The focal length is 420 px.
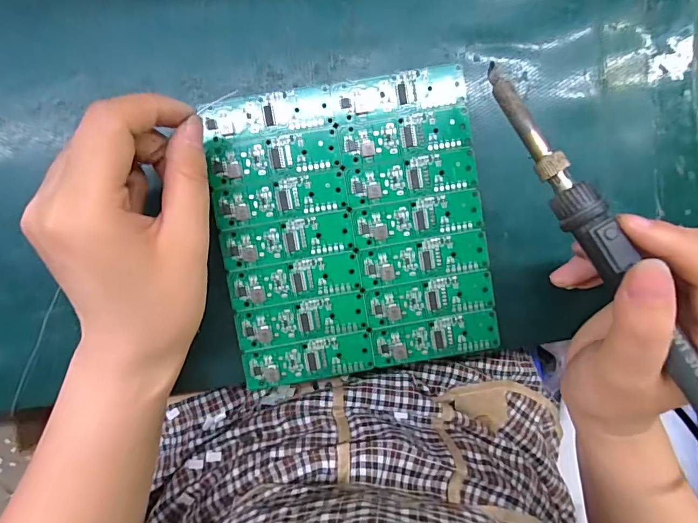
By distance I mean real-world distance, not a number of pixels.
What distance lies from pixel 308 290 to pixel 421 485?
0.169 meters

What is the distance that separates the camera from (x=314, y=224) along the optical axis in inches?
8.68

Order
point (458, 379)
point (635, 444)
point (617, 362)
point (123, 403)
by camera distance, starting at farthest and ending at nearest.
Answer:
point (458, 379) → point (635, 444) → point (123, 403) → point (617, 362)

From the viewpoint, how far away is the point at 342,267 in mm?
223

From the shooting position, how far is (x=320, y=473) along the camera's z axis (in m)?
0.279

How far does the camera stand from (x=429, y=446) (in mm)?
310

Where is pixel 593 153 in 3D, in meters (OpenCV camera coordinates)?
(0.135, -0.060, 0.232)

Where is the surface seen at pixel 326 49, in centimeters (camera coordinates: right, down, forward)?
(-1.2, -11.3, 22.5)

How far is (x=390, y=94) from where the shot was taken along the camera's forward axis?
0.706 feet

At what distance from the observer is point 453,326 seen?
0.745ft

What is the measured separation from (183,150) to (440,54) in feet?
0.474

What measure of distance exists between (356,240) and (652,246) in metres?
0.128

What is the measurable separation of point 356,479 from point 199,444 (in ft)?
0.436

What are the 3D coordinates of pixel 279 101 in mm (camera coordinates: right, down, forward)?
(-36, -81, 214)

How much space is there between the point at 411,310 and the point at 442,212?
54 millimetres

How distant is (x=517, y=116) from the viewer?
18.1 centimetres

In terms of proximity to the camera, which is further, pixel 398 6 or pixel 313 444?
pixel 313 444

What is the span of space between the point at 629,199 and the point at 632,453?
13.5 cm

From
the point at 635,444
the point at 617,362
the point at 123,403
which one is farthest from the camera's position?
the point at 635,444

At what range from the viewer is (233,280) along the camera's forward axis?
0.220m

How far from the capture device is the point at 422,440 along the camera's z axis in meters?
0.318

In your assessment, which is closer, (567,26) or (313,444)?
(567,26)

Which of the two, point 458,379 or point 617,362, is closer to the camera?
point 617,362
